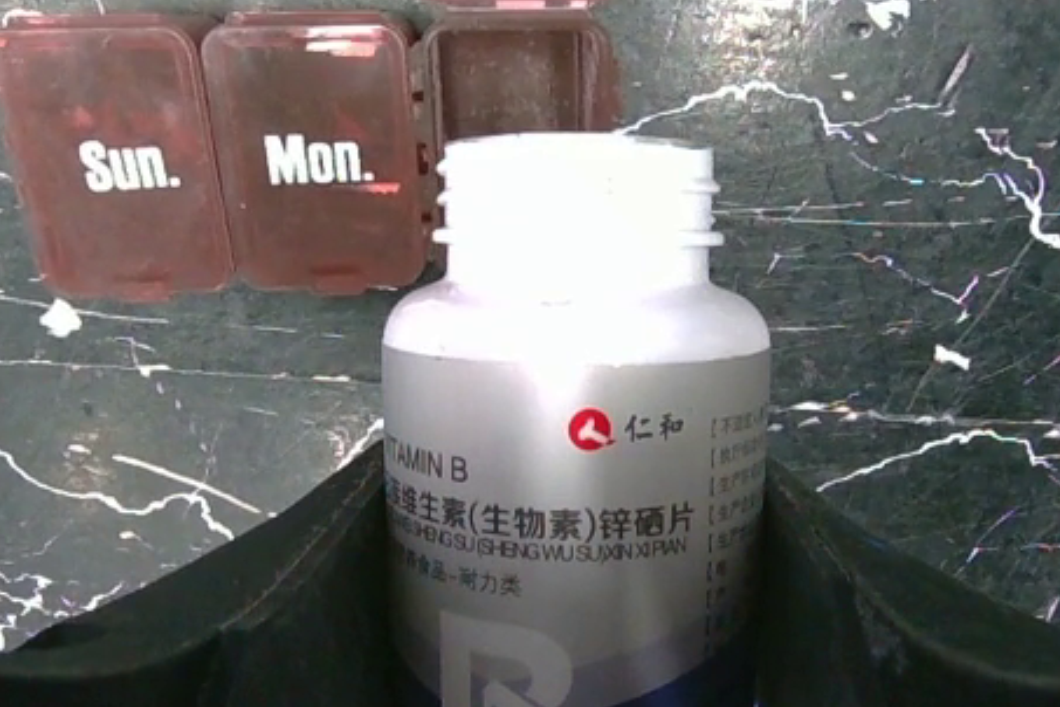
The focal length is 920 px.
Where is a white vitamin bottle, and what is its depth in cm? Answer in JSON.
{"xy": [581, 387], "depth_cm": 9.8}
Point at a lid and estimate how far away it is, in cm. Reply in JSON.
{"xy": [101, 90], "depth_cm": 12.4}
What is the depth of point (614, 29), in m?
0.149
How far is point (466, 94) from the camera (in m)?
0.150
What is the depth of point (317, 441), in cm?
17.5
